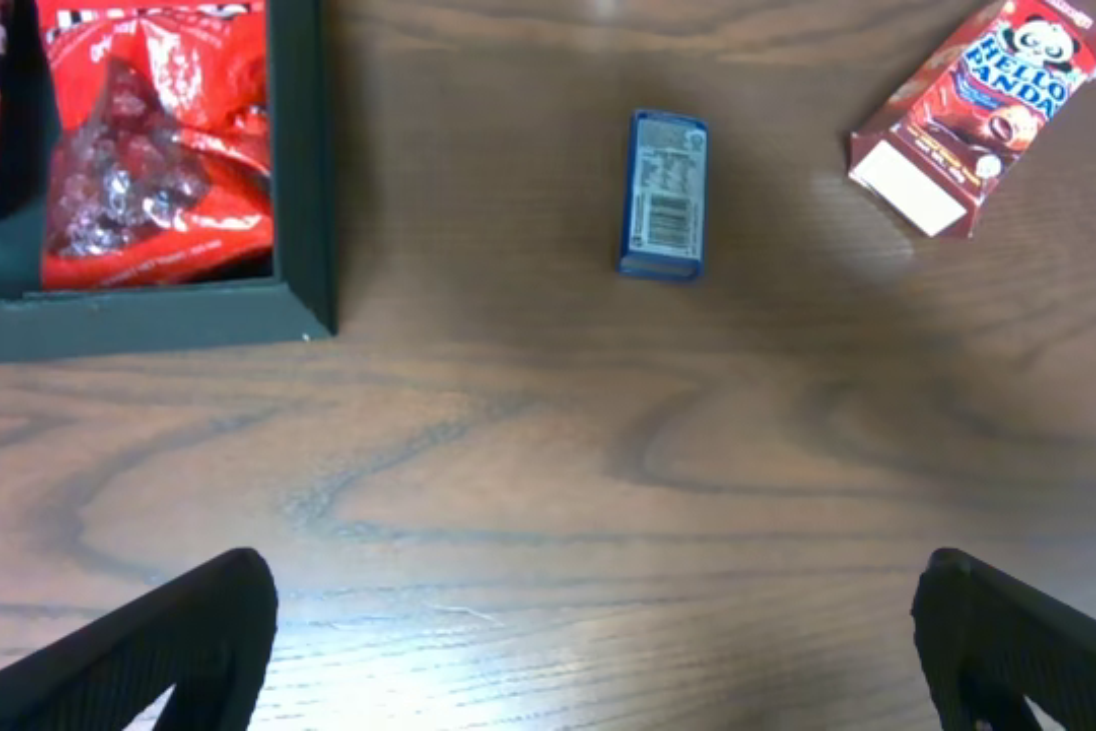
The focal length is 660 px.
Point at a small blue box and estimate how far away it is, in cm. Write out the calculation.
Pixel: (664, 230)
Endpoints: (659, 277), (675, 115)
Size in the image = sqrt((675 - 659)^2 + (277 - 115)^2) = 163 px
Physical size: about 8.0 cm
Distance = focal length * physical size / size in the image = 660 * 8.0 / 163 = 32.4 cm
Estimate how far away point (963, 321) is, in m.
0.35
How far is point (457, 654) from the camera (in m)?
0.28
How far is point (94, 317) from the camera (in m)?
0.23
